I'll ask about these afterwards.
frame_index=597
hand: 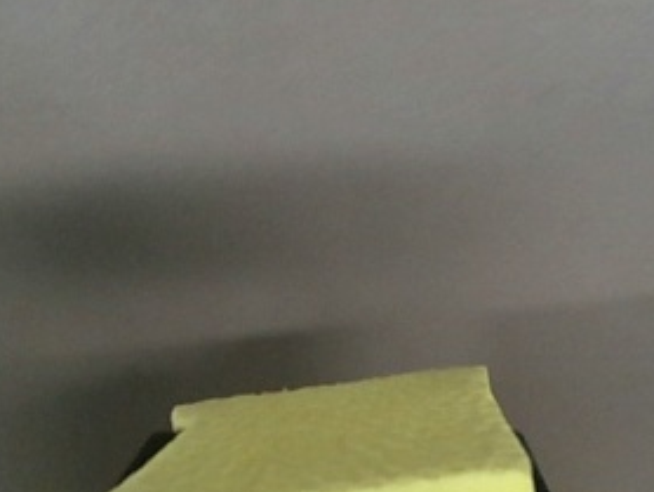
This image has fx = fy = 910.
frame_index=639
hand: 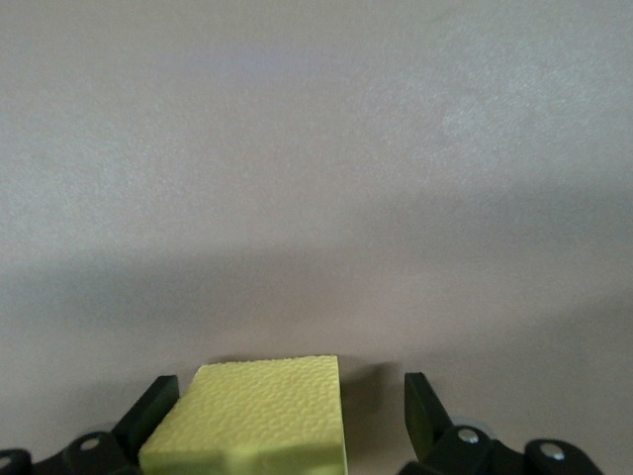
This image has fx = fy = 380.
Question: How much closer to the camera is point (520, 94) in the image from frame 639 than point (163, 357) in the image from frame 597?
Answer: 12.5 cm

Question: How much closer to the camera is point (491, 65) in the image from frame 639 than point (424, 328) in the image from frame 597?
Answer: 10.6 cm

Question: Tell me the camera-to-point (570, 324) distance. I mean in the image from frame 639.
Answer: ~16.1 cm

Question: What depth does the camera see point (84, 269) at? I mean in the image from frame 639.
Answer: ~16.4 cm

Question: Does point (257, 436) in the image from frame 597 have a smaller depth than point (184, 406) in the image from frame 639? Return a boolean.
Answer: false

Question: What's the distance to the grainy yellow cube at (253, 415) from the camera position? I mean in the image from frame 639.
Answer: ~12.4 cm

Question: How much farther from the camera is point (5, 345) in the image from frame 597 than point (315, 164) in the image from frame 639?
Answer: 13.1 cm

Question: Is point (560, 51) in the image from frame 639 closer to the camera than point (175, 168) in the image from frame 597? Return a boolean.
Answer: true

